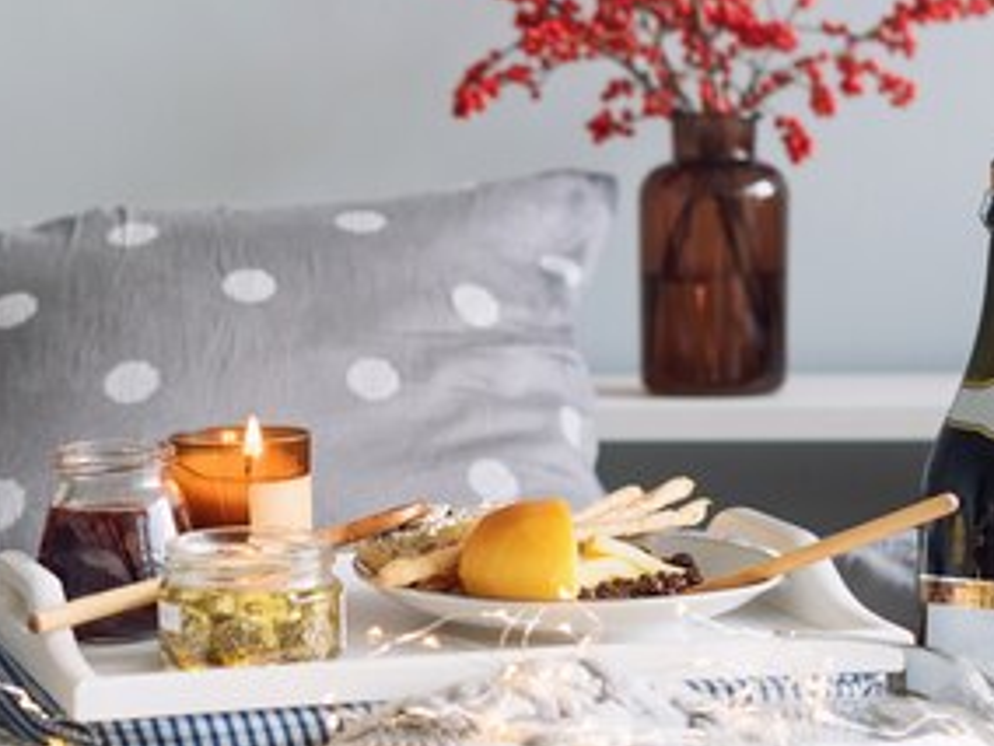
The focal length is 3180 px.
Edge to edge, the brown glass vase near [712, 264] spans 0.11 metres.
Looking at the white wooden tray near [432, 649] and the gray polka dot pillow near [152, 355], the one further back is the gray polka dot pillow.
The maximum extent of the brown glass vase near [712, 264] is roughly 0.22 metres.
